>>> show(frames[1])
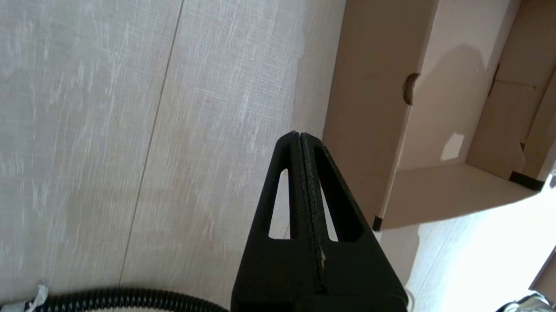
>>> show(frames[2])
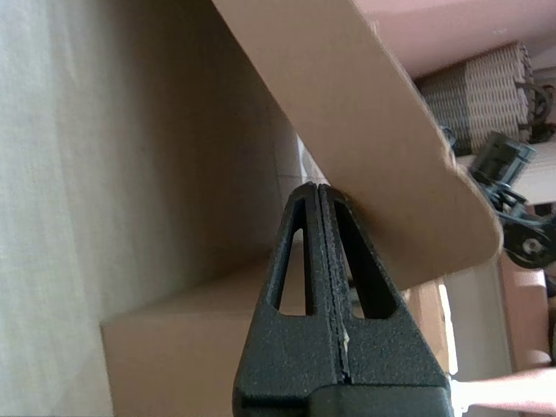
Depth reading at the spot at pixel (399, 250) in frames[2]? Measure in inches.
5.1 inches
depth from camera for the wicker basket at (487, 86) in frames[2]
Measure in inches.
43.2 inches
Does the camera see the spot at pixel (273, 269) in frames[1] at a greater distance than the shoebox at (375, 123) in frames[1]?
No
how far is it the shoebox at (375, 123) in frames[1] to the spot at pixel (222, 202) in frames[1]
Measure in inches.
7.2 inches
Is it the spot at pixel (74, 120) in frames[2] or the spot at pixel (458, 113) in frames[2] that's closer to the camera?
The spot at pixel (74, 120) in frames[2]
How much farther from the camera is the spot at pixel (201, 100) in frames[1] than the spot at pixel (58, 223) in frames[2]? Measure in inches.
6.0 inches
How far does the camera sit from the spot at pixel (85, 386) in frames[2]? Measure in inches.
6.1 inches
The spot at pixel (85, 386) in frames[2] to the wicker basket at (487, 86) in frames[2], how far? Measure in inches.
47.9 inches
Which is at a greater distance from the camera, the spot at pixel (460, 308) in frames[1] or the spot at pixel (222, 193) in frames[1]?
The spot at pixel (460, 308) in frames[1]
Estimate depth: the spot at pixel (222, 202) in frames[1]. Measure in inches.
14.2 inches
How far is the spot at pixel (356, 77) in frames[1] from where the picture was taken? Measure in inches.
13.1 inches
